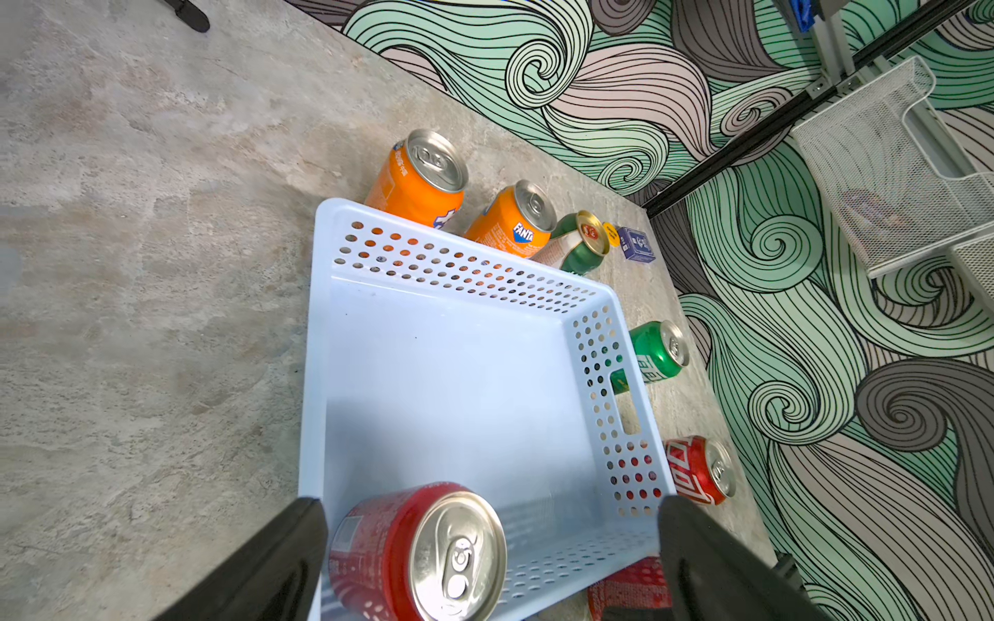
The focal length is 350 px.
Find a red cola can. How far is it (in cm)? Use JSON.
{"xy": [699, 458], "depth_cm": 35.1}
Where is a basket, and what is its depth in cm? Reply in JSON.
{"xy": [467, 348], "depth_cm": 35.7}
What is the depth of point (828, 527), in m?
0.604
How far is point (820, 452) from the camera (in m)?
0.623
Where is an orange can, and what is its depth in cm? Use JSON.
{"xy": [419, 188], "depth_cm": 25.9}
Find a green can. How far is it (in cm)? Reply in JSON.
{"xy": [660, 343], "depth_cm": 38.9}
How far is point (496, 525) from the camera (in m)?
0.183
